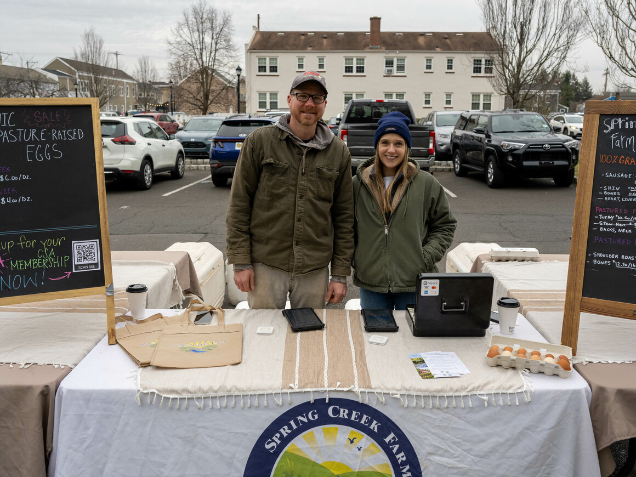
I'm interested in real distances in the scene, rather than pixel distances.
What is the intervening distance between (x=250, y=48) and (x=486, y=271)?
43.3 meters

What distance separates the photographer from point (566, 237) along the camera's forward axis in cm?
782

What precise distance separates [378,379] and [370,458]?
12.3 inches

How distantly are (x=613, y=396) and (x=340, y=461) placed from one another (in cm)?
114

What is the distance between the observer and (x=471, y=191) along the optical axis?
39.7 ft

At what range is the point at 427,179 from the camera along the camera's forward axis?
2.97 metres

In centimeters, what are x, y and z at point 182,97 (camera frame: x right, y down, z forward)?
(-1108, -1149, 4346)

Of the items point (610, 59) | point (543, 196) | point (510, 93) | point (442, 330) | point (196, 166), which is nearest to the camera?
point (442, 330)

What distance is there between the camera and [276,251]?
281 centimetres

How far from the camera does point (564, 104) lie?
67001 millimetres

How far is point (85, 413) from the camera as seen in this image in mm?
2152

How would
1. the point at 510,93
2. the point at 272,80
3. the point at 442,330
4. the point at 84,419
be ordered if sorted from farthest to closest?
the point at 272,80 > the point at 510,93 > the point at 442,330 > the point at 84,419

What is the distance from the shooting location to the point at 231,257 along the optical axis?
280cm

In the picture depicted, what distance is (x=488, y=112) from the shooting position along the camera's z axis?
43.0 ft

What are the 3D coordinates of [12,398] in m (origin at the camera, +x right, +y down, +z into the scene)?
(-1.23, 0.64, 2.15)

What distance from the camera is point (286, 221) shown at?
2.77 m

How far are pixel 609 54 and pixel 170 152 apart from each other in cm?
1160

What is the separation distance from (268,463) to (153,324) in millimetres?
986

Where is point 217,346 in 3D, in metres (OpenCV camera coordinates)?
(-0.46, 0.49, 2.42)

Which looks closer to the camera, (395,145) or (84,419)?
(84,419)

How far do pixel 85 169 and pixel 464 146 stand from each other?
1241cm
